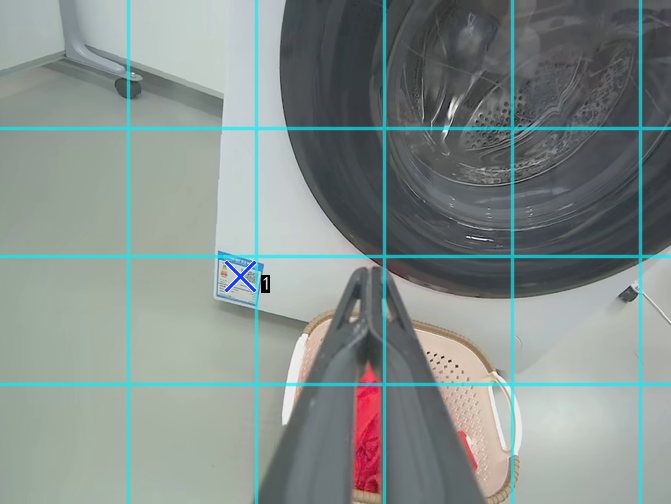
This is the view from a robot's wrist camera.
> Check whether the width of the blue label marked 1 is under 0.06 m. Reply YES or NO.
NO.
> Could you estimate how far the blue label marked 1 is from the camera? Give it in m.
0.557 m.
